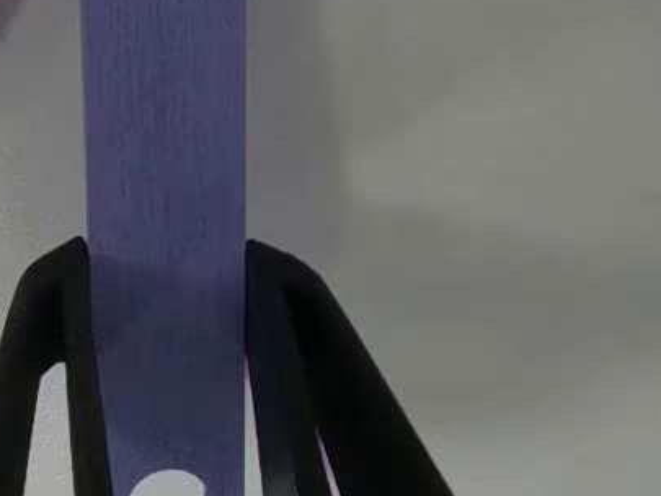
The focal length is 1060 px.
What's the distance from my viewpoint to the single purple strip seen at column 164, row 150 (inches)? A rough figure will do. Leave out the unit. 4
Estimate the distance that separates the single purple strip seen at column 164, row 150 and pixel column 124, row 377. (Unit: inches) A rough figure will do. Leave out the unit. 1
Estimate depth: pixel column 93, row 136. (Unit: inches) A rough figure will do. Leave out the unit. 4
